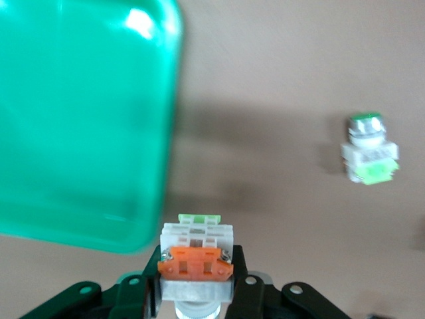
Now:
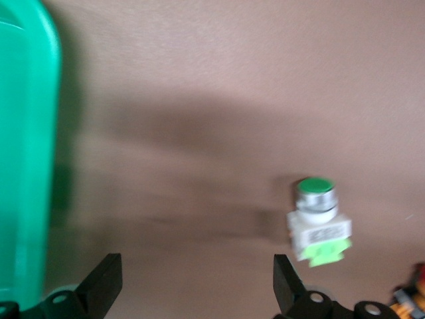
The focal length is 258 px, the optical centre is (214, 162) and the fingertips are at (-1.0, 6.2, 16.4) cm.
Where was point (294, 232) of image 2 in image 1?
[348, 159]
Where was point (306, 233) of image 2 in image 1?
[358, 154]
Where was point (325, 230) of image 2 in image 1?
[374, 153]
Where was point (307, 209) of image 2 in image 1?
[358, 134]
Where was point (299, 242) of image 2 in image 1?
[353, 163]
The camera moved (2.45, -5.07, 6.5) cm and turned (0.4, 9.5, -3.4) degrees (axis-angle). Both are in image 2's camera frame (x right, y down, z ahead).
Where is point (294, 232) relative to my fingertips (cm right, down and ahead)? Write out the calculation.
In image 1: (348, 159)
Lens distortion: small
Corrected for the turn = (348, 159) rotated by (-0.4, -9.5, 3.4) degrees = (297, 167)
Disparity in y = 167 - 232 = -65 px
Pixels from centre = 167 - 162 = 5 px
Depth = (focal length × move down - pixels from centre × move ahead) / disparity = (258 × (-5.07) - 5 × 6.5) / (-65) = (-1308.06 - 32.5) / (-65) = -1340.56 / (-65) = 20.6 cm
Right of the camera = (x - centre x) × depth / focal length = (294 - 214) × 20.6 / 258 = 6.4 cm
Down from the camera = (y - centre y) × depth / focal length = (232 - 162) × 20.6 / 258 = 5.6 cm
Offset = (right, down, depth) - fingertips = (6.4, 5.6, 20.6) - (-1.0, 6.2, 16.4) = (7.4, -0.6, 4.2) cm
If I closed now, would that point be between the fingertips? no
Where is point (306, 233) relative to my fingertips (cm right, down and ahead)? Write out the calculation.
In image 1: (358, 154)
Lens distortion: small
Corrected for the turn = (358, 154) rotated by (-0.4, -9.5, 3.4) degrees = (306, 163)
Disparity in y = 163 - 233 = -70 px
Pixels from centre = 163 - 162 = 1 px
Depth = (focal length × move down - pixels from centre × move ahead) / disparity = (258 × (-5.07) - 1 × 6.5) / (-70) = (-1308.06 - 6.5) / (-70) = -1314.56 / (-70) = 18.8 cm
Right of the camera = (x - centre x) × depth / focal length = (306 - 214) × 18.8 / 258 = 6.7 cm
Down from the camera = (y - centre y) × depth / focal length = (233 - 162) × 18.8 / 258 = 5.2 cm
Offset = (right, down, depth) - fingertips = (6.7, 5.2, 18.8) - (-1.0, 6.2, 16.4) = (7.7, -1.0, 2.4) cm
If I closed now, would that point be between the fingertips? no
